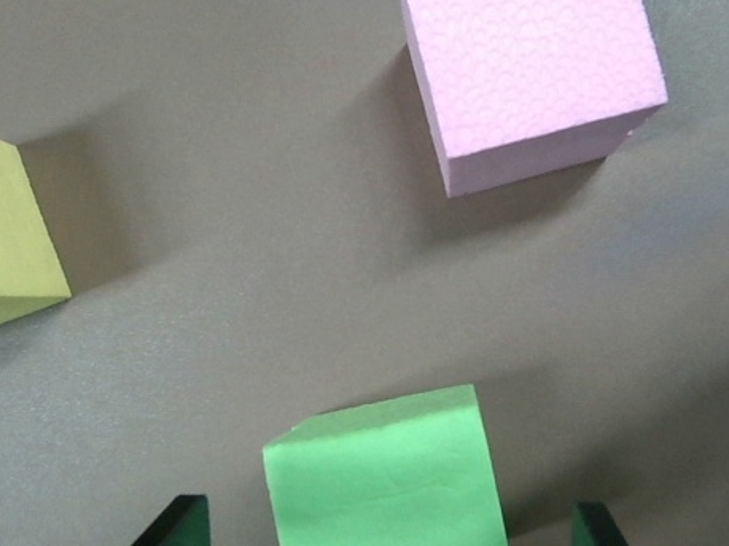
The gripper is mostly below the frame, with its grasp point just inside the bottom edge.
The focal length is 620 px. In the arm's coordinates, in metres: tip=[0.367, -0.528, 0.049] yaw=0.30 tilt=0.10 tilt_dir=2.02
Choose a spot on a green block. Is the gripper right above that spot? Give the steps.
Green block: at (390, 530)
Where the gripper would land: (391, 531)
Gap right in the image ≈ 0.000 m
Gap up in the image ≈ 0.000 m
Image right, in the arm's axes = (cos(yaw), sin(yaw)) = (cos(0.30), sin(0.30)) = (0.955, 0.296)
Image up, in the arm's axes = (-sin(yaw), cos(yaw)) = (-0.296, 0.955)
Move = gap right × image right + gap up × image up = 0.000 × (0.955, 0.296) + 0.000 × (-0.296, 0.955) = (0.000, 0.000) m
Goal = tip + move = (0.367, -0.528) + (0.000, 0.000) = (0.367, -0.528) m
Distance to move = √(0.000² + 0.000²) = 0.000 m
Lined up (within 0.02 m)? 0.000 < 0.02, so yes
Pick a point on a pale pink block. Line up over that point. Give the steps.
Pale pink block: at (532, 45)
Where the gripper would land: (391, 531)
Gap right in the image ≈ 0.039 m
Gap up in the image ≈ 0.127 m
Image right, in the arm's axes = (cos(yaw), sin(yaw)) = (cos(0.30), sin(0.30)) = (0.955, 0.296)
Image up, in the arm's axes = (-sin(yaw), cos(yaw)) = (-0.296, 0.955)
Move = gap right × image right + gap up × image up = 0.039 × (0.955, 0.296) + 0.127 × (-0.296, 0.955) = (0.000, 0.133) m
Goal = tip + move = (0.367, -0.528) + (0.000, 0.133) = (0.367, -0.395) m
Distance to move = √(0.000² + 0.133²) = 0.133 m
Lined up before moving (within 0.02 m)? 0.133 ≥ 0.02, so no
